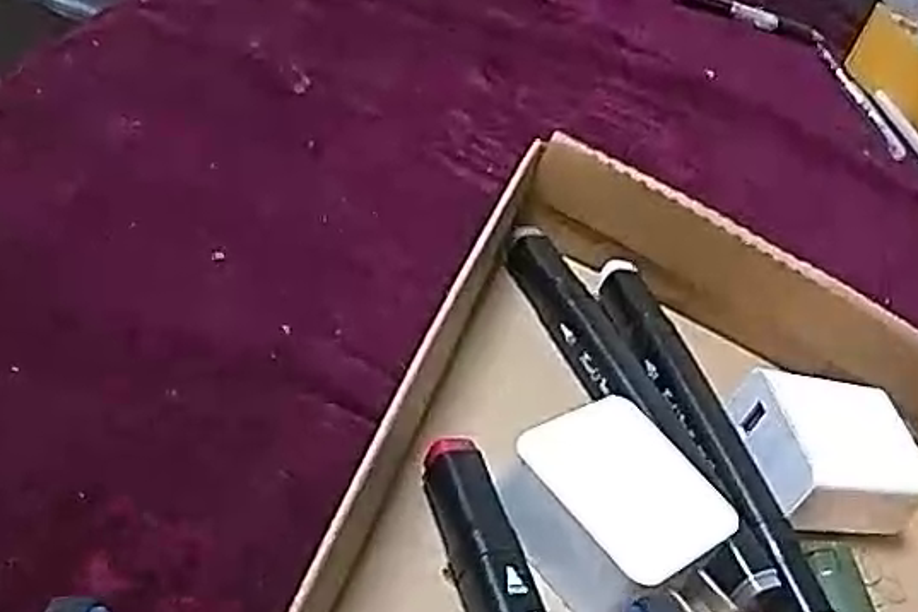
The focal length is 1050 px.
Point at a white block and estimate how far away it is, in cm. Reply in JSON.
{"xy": [609, 508], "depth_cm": 23.3}
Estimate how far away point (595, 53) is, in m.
0.486
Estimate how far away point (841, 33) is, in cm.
68.7
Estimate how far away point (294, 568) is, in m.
0.225
